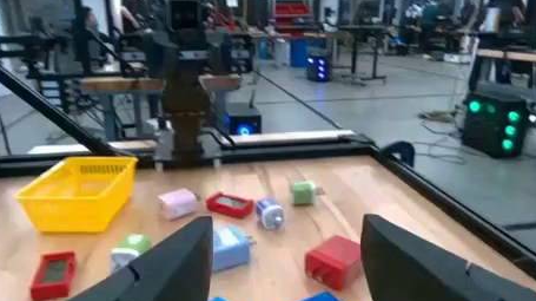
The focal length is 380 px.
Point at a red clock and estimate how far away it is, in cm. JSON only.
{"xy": [231, 205], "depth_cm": 55.0}
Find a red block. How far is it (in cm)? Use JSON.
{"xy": [333, 259], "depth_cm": 39.4}
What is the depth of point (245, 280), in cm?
40.7
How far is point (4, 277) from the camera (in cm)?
41.4
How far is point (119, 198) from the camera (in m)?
0.542
